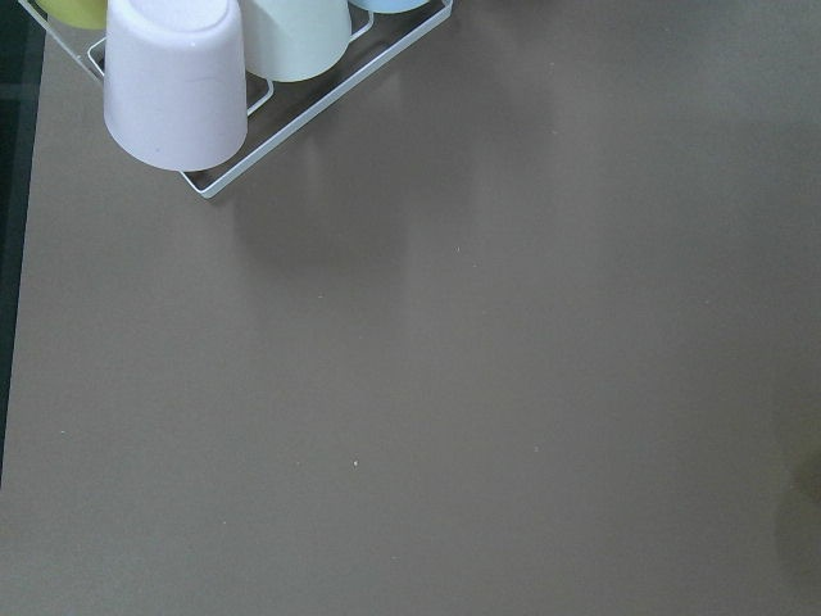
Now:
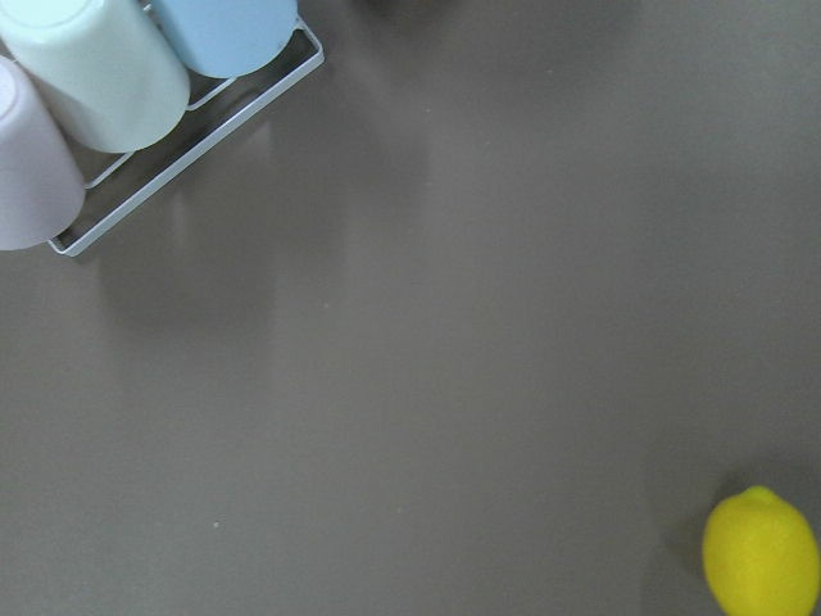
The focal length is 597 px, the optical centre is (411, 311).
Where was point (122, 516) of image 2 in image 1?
[258, 456]
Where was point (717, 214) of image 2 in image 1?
out of view
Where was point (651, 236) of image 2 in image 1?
[767, 183]
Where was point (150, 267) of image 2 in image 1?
[285, 210]
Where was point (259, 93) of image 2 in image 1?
[390, 43]
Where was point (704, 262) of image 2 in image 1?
[818, 208]
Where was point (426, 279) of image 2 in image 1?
[554, 222]
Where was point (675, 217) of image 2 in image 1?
[789, 165]
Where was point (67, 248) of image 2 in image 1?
[205, 188]
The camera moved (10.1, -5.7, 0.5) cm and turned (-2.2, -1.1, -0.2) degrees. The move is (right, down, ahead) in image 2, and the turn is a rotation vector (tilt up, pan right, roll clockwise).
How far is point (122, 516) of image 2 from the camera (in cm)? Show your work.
Match in image 1: (258, 456)
Lens distortion: small
With the camera's turn undone = (258, 456) rotated by (2.2, 1.1, 0.2) degrees = (271, 431)
Shift in x = 271 - 122 = 149 px
Pixels from centre = 271 - 411 = -140 px
Depth = (focal length * move right - pixels from centre * move ahead) / shift = (597 * 10.1 - (-140) * 0.5) / 149 = (6029.7 - (-70)) / 149 = 6099.7 / 149 = 40.9 cm
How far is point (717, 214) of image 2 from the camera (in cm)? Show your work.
Match in image 1: out of view, so can't triangulate
Depth by eye ≈ 42.5 cm
